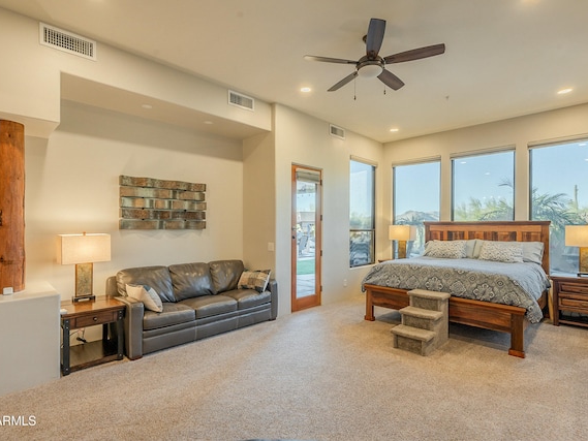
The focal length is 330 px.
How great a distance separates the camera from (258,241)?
208 inches

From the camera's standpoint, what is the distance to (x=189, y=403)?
2613mm

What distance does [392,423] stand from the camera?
2.37 metres

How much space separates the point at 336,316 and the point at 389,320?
2.56 ft

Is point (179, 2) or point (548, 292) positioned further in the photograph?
point (548, 292)

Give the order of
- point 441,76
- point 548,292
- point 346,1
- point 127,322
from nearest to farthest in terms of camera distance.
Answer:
point 346,1, point 127,322, point 441,76, point 548,292

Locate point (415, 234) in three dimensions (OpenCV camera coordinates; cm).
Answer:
(250, 30, 676)

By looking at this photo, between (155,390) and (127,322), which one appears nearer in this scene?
(155,390)

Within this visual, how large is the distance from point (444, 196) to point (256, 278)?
409cm

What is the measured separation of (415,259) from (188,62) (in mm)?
4210

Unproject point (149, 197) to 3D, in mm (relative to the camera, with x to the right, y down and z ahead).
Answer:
(-1955, -308, 4439)

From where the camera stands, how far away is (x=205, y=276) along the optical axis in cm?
472

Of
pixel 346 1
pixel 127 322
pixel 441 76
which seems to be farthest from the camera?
pixel 441 76

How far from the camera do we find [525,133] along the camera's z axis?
5562mm

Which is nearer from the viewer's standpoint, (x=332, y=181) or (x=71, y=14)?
(x=71, y=14)

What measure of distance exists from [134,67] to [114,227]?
1.94 m

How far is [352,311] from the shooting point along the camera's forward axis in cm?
540

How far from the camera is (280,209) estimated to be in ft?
16.8

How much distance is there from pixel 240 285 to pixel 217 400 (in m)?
2.34

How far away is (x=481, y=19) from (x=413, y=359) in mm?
3338

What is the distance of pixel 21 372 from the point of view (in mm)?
2803

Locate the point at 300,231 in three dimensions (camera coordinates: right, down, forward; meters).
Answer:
(0.10, 0.19, 5.51)

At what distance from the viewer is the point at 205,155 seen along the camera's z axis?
5.13 m
